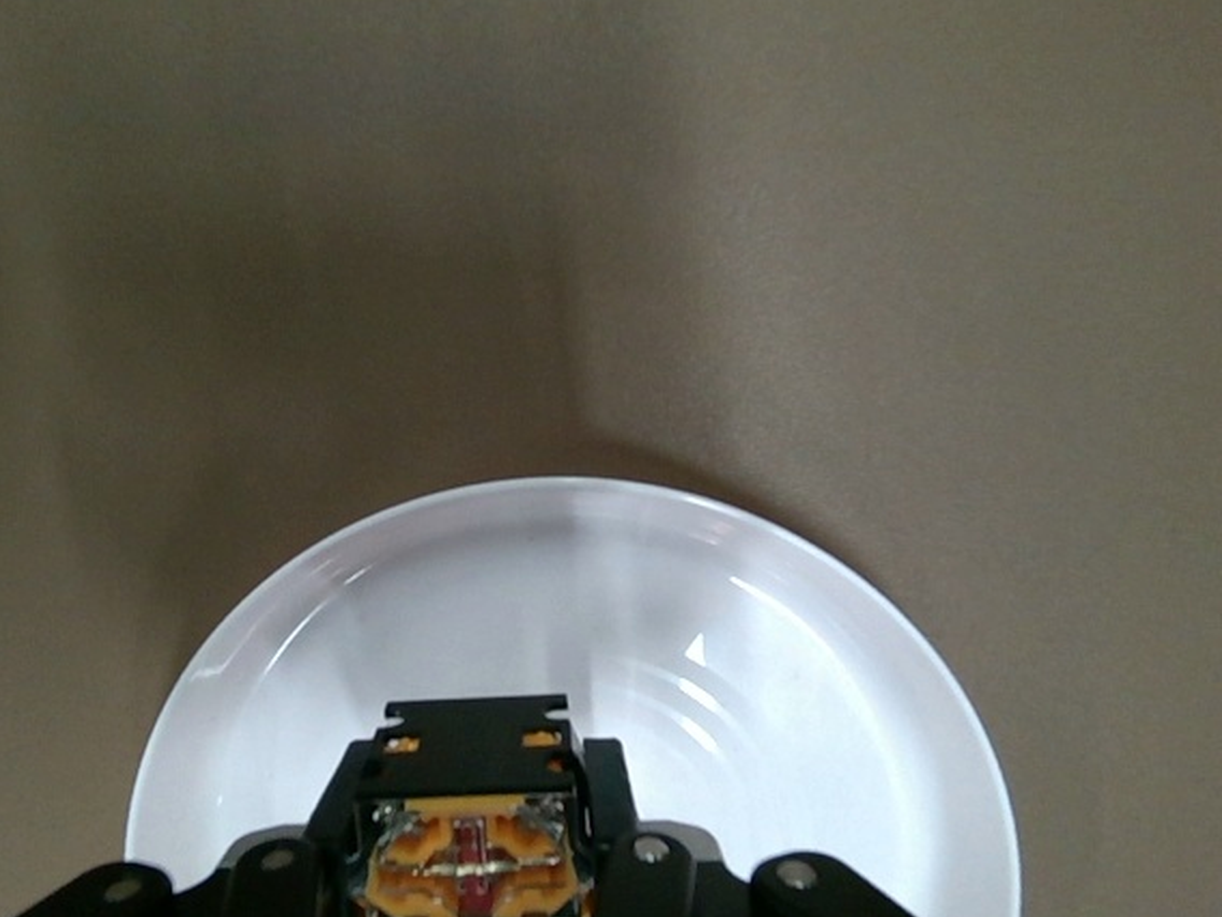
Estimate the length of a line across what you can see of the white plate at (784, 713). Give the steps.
Physical size ~ 16.2 cm
Opposite edges: (194, 661), (990, 750)
Size in the image = sqrt((990 - 194)**2 + (750 - 661)**2) = 801 px
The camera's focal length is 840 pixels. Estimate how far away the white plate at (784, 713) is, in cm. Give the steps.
Depth = focal length * physical size / size in the image = 840 * 16.2 / 801 = 17.0 cm
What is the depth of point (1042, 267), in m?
0.17
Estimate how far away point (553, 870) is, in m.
0.12
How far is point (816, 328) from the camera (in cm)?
16.9
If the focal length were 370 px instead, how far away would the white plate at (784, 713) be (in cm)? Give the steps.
Depth = focal length * physical size / size in the image = 370 * 16.2 / 801 = 7.5 cm
